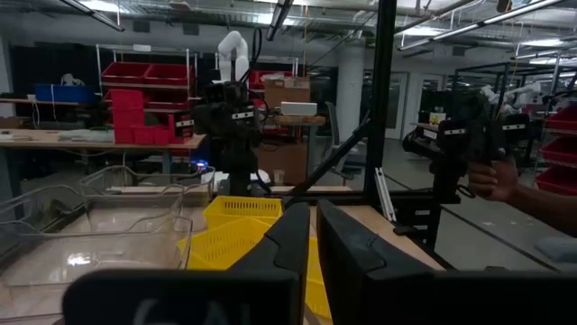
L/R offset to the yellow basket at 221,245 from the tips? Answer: Left by 12.7 centimetres
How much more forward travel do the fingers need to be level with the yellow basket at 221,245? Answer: 31.4 centimetres
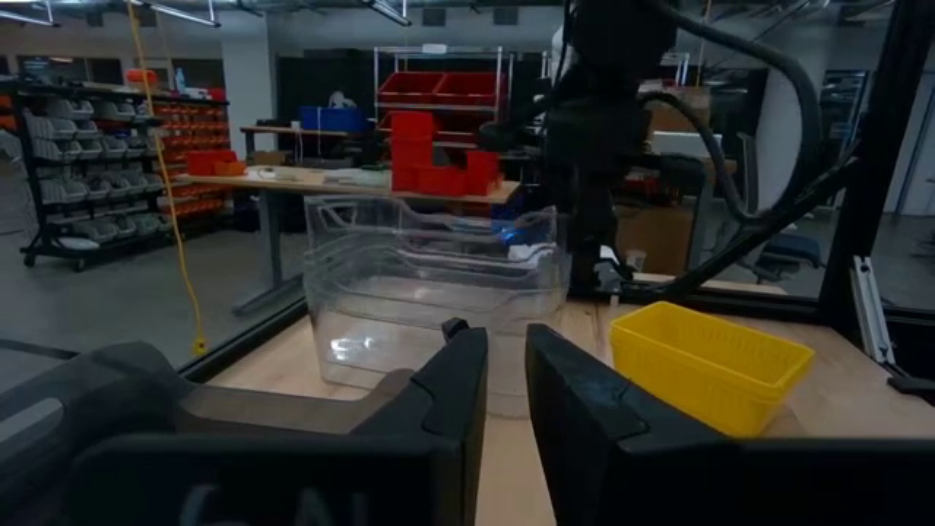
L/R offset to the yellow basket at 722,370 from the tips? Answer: Right by 19.9 centimetres
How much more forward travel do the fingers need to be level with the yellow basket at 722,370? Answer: 24.4 centimetres
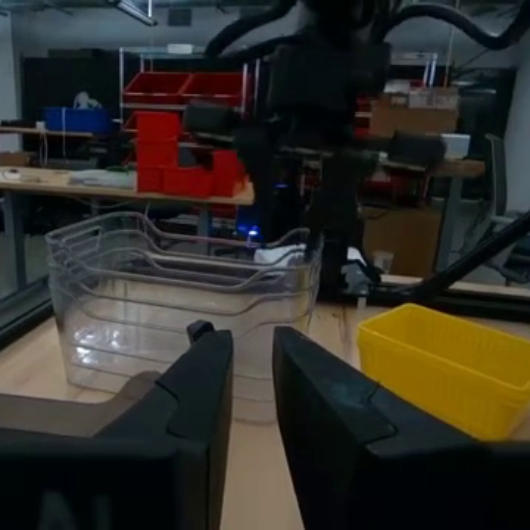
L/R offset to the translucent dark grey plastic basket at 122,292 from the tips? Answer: Left by 9.1 centimetres
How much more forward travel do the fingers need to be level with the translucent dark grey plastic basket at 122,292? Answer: 27.6 centimetres
